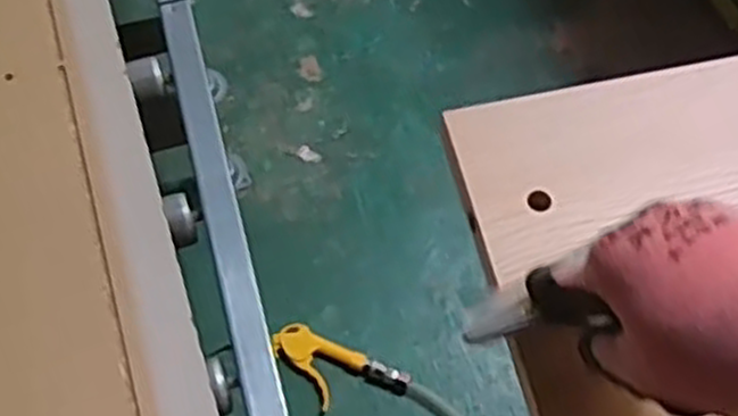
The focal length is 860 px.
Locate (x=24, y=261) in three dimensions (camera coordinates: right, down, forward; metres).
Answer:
(-0.345, 0.054, 0.851)

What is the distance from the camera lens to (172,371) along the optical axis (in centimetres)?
82.5

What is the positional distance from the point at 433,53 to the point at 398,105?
12.8cm

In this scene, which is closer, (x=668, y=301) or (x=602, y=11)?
(x=668, y=301)

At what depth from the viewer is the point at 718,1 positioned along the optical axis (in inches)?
55.82

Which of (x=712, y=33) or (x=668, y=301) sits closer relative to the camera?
(x=668, y=301)

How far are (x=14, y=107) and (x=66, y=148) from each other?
91 mm

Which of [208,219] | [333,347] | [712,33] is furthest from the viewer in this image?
[712,33]

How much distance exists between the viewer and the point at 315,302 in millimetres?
1256

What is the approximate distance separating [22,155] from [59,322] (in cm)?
20.4

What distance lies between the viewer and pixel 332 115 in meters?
1.380

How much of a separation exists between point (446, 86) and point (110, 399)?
80.5 cm

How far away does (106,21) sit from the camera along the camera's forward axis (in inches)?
40.64

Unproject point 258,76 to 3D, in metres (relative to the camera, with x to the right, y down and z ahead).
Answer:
(-0.183, -0.218, 1.412)

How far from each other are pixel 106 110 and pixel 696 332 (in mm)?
804

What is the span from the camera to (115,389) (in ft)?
2.615

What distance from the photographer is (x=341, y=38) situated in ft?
4.751

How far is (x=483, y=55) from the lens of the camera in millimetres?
1448

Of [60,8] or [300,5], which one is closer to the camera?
[60,8]

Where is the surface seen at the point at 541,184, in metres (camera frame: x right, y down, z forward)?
(0.084, -0.011, 0.421)

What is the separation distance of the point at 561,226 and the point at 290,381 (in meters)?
0.791

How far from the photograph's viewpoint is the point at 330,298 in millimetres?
1258

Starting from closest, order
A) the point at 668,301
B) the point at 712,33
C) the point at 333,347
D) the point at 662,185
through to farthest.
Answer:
the point at 668,301 < the point at 662,185 < the point at 333,347 < the point at 712,33
